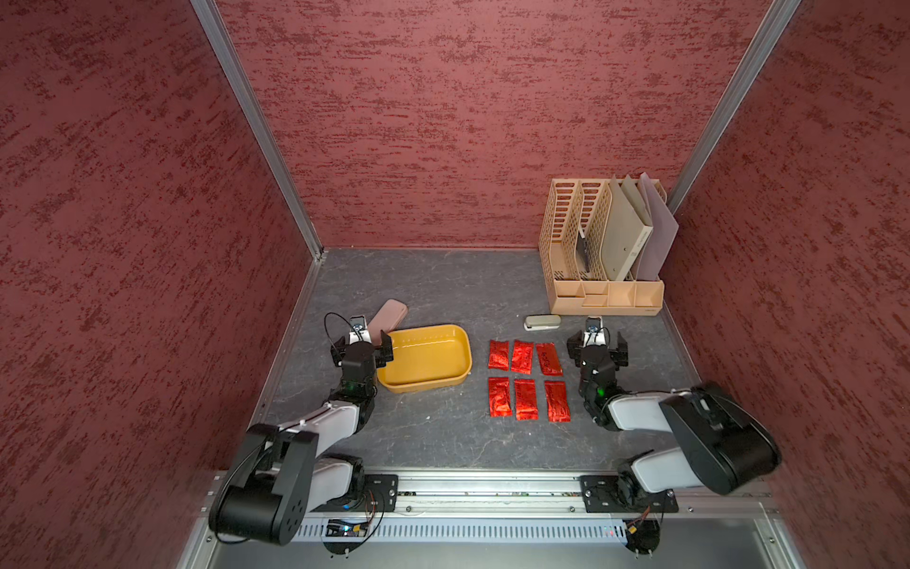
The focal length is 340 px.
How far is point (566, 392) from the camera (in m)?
0.902
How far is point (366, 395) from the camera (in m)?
0.699
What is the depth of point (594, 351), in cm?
72.4
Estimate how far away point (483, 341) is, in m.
1.003
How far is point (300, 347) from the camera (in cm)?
98.5
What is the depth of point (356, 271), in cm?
117.1
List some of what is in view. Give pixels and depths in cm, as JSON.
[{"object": "lilac file folder", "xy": [653, 261], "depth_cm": 102.8}]
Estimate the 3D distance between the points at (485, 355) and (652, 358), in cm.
47.8
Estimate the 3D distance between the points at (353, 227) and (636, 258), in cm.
91.2
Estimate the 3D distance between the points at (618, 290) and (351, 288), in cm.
83.9
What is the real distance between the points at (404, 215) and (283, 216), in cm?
37.2
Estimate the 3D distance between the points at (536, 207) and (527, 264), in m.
0.197
